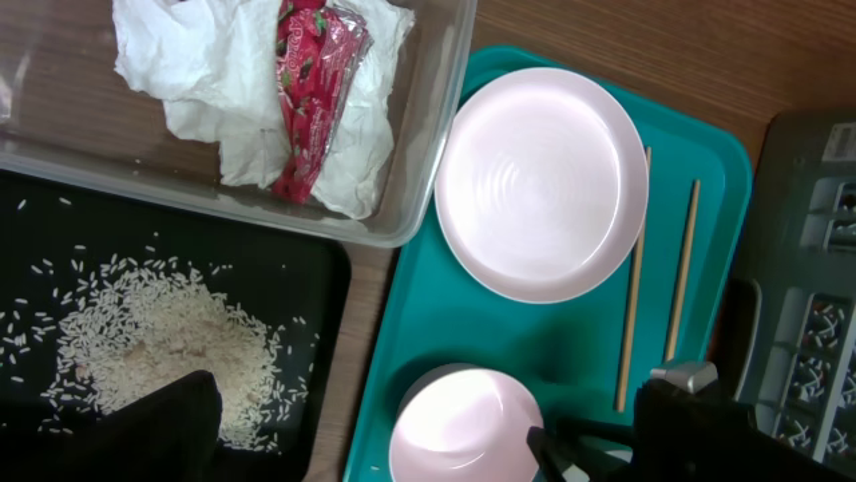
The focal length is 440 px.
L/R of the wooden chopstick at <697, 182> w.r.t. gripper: Right.
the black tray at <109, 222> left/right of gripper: Left.
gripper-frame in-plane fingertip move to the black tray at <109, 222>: Left by 21.8 centimetres, down by 4.5 centimetres.
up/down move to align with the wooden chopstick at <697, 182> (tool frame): Down by 5.4 centimetres.
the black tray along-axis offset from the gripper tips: 19.8 centimetres.
